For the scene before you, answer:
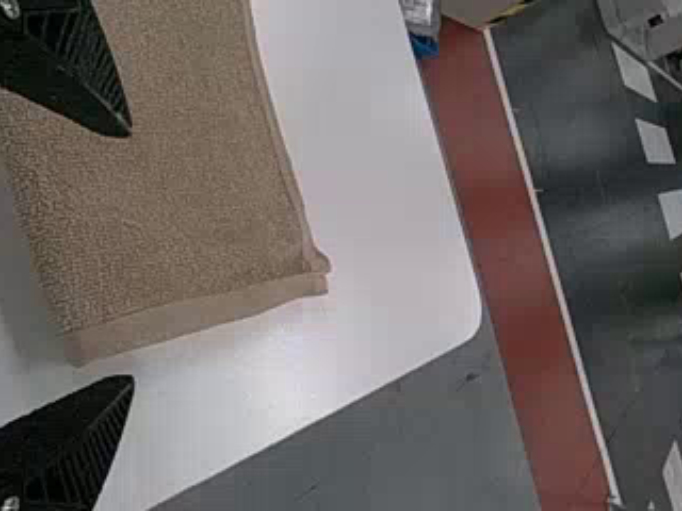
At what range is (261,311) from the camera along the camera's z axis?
260mm

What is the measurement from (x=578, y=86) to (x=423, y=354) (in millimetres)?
4480

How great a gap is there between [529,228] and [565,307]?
1.764ft

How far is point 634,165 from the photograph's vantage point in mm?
4905

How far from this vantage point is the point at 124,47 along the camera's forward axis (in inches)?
9.57

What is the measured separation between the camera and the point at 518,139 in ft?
9.40

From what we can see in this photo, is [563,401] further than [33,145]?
Yes

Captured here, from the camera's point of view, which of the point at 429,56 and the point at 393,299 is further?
the point at 429,56

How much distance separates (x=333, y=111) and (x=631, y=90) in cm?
666.3

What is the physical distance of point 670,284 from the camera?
487.4 centimetres

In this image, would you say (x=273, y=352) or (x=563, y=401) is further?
(x=563, y=401)

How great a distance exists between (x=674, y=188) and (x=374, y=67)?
7.28 metres

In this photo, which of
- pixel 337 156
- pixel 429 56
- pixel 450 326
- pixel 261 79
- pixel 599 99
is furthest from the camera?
pixel 599 99

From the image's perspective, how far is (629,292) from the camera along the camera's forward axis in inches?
149.56

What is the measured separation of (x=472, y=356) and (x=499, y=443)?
1.293 ft

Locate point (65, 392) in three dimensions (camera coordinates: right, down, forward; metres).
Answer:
(-0.121, 0.060, 0.195)

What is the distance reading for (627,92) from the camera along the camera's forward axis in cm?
547.0

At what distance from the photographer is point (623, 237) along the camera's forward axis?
4.03 meters

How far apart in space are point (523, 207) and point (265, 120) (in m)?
2.64

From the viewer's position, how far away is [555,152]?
3278 mm

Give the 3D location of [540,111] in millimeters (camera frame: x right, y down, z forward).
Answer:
(1367, -992, 3240)

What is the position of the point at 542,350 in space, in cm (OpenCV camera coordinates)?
(105.0, 49.7, 247.1)

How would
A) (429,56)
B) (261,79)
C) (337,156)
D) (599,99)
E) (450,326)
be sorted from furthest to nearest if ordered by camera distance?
(599,99), (429,56), (450,326), (337,156), (261,79)
